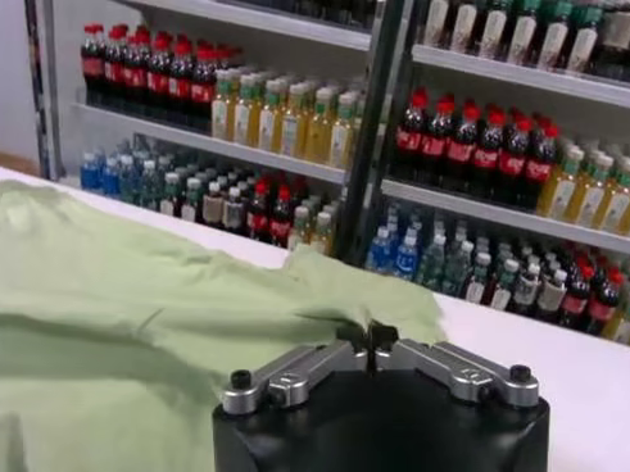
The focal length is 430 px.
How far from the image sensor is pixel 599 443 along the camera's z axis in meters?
0.31

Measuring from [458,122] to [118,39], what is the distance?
3.388ft

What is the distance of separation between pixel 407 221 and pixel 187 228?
95.3cm

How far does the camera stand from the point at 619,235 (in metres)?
1.04

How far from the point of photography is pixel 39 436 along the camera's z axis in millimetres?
268

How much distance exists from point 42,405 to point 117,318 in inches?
2.93

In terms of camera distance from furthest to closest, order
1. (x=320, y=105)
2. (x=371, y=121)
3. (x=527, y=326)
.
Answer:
(x=320, y=105) → (x=371, y=121) → (x=527, y=326)

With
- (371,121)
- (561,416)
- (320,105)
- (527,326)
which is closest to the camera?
(561,416)

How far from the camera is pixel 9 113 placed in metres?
2.29

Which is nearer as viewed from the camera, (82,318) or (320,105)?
(82,318)

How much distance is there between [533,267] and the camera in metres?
1.15

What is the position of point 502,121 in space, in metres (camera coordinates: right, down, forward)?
(0.497, -0.304, 1.084)

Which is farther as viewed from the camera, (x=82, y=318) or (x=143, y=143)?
(x=143, y=143)

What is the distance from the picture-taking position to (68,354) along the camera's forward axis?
32.7 cm

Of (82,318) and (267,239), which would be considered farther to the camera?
(267,239)

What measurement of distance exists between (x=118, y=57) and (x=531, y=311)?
1.43 metres

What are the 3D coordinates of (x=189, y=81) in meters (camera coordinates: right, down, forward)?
(-0.360, -0.448, 1.276)

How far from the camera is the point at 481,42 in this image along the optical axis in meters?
1.05

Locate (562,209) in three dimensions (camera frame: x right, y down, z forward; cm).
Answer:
(66.7, -7.1, 108.3)

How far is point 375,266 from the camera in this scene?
1258mm

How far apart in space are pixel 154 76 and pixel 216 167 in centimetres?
35.4

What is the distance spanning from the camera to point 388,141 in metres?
1.16

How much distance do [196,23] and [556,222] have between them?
1332mm
